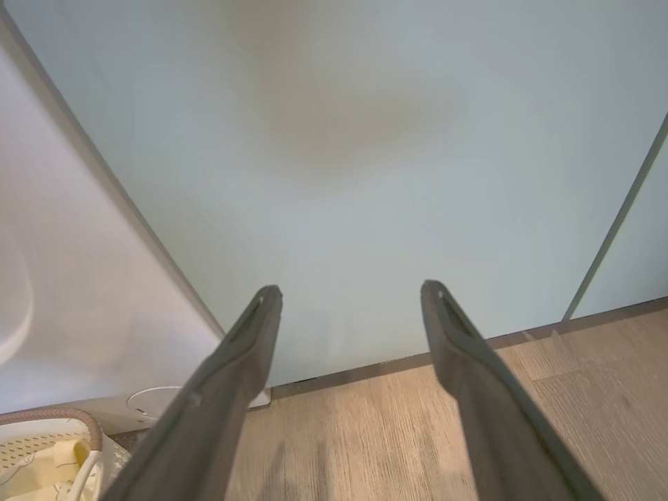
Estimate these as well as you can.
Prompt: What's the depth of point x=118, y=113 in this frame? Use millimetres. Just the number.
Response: 189

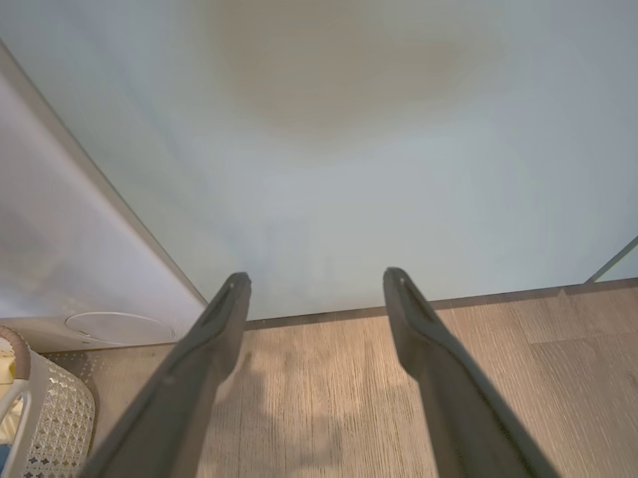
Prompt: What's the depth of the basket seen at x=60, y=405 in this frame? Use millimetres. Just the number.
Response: 354

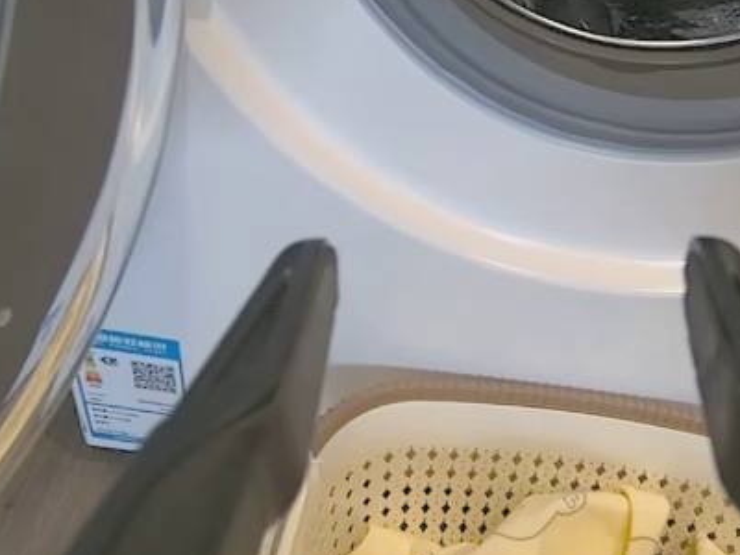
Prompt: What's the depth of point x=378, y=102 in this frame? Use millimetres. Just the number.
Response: 422

